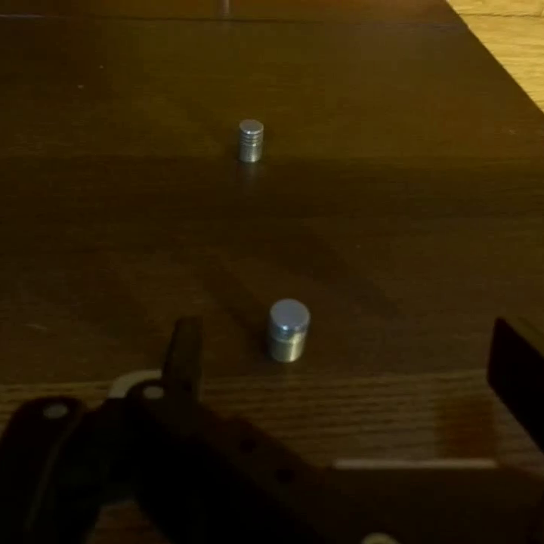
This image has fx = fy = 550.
The length of the silvery round drawer knob at column 288, row 331 is about 2.0 cm.
The silvery round drawer knob at column 288, row 331 is roughly 1.2 cm across.
The silvery round drawer knob at column 288, row 331 appears at a camera distance of 16.2 cm.
